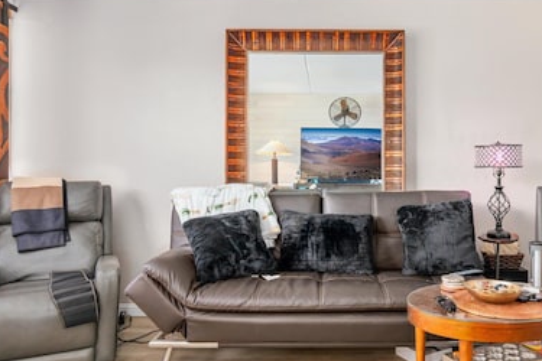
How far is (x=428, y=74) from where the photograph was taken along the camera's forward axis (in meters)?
3.26

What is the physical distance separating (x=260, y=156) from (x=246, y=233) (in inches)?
33.4

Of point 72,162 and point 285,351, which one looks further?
point 72,162

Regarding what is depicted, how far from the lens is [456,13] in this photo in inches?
127

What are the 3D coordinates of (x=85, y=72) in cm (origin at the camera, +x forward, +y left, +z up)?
(354, 133, 78)

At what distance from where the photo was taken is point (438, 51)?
3245mm

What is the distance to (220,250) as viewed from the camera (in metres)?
2.57

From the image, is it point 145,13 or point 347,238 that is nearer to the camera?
point 347,238

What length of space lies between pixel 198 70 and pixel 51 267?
166 centimetres

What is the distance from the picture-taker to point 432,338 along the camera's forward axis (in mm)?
2202

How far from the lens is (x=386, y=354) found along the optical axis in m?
2.51

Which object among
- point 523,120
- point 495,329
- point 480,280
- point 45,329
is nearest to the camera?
point 495,329

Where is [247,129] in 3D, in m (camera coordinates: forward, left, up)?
(3.38, 0.15, 0.38)

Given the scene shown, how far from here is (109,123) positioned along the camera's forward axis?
11.5ft

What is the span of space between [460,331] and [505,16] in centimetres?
265

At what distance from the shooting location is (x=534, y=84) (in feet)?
10.4

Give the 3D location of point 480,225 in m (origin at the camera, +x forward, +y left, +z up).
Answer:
(3.21, -1.60, -0.35)

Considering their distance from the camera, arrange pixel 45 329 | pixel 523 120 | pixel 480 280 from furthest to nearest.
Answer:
pixel 523 120 > pixel 45 329 > pixel 480 280

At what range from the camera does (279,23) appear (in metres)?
3.39

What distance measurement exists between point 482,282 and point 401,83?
180 cm

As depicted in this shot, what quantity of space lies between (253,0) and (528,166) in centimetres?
241

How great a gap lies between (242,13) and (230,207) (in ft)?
4.90

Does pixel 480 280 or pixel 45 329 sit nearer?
pixel 480 280
